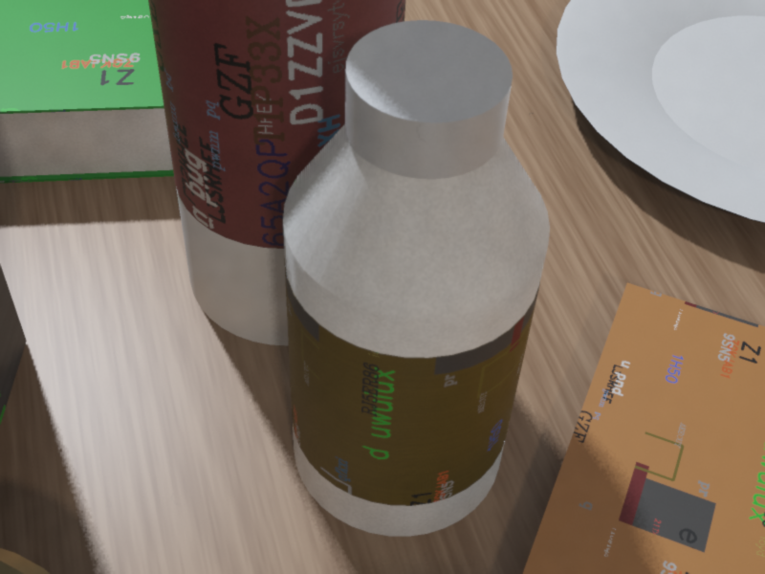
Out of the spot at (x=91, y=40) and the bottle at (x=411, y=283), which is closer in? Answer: The bottle at (x=411, y=283)
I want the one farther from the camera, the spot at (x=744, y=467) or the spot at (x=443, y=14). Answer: The spot at (x=443, y=14)
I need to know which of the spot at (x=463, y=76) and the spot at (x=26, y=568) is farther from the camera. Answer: The spot at (x=26, y=568)
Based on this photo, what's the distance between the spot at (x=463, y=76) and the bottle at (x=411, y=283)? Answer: Approximately 3.9 centimeters
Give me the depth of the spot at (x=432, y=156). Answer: Approximately 18.7 centimeters
